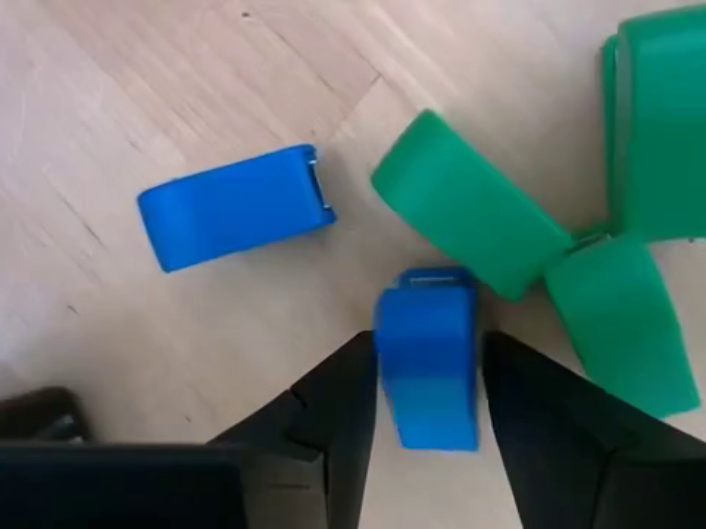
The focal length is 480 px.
The straight-line distance between the point at (96,309) and the small blue stapler near (427,360) is 0.10 m.
The segment joining the point at (99,184) and the point at (74,47) has a length of 0.03 m.
From where the picture was taken, the point at (96,309) is about 0.14 m away.
The estimated depth of the small blue stapler near (427,360) from the camera is 0.09 m.
Between the point at (327,506) and the point at (603,332), the distance is 0.05 m.
The point at (692,304) sits 0.09 m from the camera.
The segment joining the point at (692,304) and the point at (455,472) has a length of 0.06 m.
The distance between the lens and the point at (74,47) is 0.12 m.
